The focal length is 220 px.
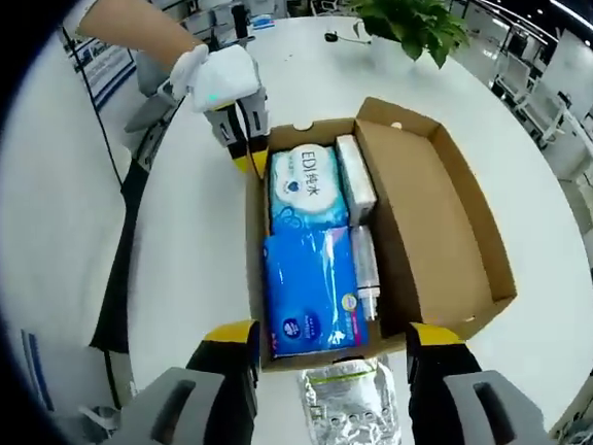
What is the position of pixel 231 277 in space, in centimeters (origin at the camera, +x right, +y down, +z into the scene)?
(-9.3, 7.6, 28.9)

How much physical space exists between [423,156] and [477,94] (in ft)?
2.14

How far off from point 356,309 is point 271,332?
0.09 meters

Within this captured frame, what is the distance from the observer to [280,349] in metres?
0.19

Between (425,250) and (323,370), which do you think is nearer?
(425,250)

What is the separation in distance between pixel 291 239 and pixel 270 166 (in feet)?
0.44

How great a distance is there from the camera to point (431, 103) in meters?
0.44

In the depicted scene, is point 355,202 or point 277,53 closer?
point 355,202

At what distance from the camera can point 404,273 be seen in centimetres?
19.4

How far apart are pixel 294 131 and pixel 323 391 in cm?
34.8

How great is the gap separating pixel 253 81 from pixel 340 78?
456mm

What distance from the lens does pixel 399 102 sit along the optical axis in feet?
1.44

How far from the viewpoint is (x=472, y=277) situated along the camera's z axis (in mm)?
197

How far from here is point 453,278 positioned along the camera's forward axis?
0.618ft

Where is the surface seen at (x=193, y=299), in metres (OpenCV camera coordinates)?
(-0.155, 0.109, 0.279)

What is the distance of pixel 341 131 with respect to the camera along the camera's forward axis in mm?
293

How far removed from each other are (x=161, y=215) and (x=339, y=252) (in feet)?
1.07

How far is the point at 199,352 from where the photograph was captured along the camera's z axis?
0.07 m

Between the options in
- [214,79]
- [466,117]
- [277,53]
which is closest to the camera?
[214,79]

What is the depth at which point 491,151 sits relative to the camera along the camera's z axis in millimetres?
358

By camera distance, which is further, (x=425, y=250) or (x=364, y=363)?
(x=364, y=363)

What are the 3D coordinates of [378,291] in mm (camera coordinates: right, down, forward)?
(94, 81, 232)

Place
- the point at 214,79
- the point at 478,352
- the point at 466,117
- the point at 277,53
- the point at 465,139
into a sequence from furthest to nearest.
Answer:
the point at 277,53, the point at 466,117, the point at 465,139, the point at 478,352, the point at 214,79
